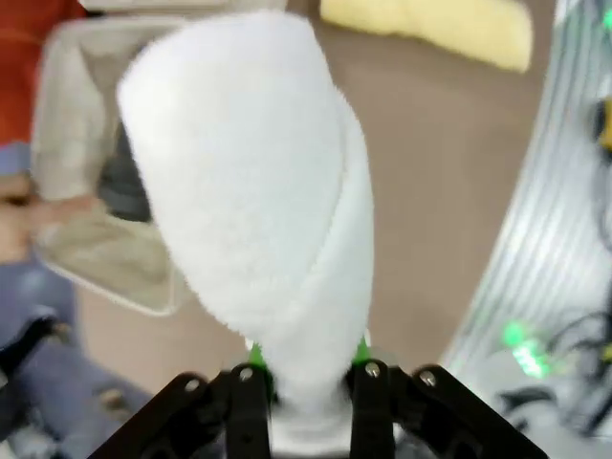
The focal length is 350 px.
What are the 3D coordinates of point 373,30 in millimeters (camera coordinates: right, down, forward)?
(68, -205, 300)

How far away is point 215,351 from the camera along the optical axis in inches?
19.62

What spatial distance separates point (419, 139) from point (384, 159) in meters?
0.046

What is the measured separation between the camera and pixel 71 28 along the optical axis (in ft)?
0.854

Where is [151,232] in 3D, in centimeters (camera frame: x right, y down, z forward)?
(-21.6, -0.3, 45.6)

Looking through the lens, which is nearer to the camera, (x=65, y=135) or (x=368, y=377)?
(x=368, y=377)

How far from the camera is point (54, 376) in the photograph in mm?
1809

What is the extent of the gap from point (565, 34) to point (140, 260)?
2.474 feet

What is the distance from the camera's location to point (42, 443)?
212.0cm

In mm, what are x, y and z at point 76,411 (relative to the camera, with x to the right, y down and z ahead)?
(-1637, 1266, 1869)

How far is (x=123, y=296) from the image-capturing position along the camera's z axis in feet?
1.107

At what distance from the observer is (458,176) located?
363 millimetres

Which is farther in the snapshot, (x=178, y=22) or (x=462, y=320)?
(x=462, y=320)

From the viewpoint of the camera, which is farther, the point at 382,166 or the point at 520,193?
the point at 520,193

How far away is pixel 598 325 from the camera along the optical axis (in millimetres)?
500

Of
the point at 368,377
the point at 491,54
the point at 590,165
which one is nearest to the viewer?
the point at 368,377

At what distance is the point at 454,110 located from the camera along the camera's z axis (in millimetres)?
345

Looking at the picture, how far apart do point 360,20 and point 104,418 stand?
248.0 cm

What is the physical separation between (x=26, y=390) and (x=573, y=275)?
135.78 inches

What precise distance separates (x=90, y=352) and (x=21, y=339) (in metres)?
1.483

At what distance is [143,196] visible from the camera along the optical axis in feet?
1.225

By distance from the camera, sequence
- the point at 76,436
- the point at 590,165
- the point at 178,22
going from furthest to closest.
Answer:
the point at 76,436, the point at 590,165, the point at 178,22

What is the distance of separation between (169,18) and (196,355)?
18.33 inches
